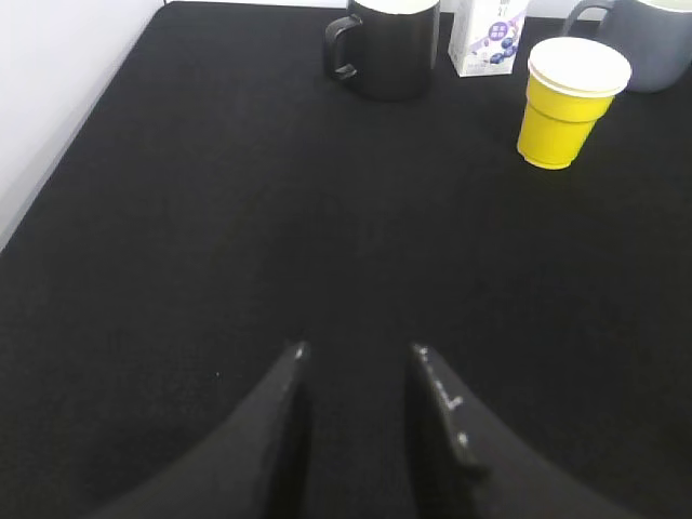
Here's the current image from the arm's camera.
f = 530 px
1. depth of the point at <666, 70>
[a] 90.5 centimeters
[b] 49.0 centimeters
b
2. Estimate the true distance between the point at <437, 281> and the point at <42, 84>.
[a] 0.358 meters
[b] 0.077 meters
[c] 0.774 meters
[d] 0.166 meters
a
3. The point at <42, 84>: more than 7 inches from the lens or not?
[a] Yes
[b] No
a
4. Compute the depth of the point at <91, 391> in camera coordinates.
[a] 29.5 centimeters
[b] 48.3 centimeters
a
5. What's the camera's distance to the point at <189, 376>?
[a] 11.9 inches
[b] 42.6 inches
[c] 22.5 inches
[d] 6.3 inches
a
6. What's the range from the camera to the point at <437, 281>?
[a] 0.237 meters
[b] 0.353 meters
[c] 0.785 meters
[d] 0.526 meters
b
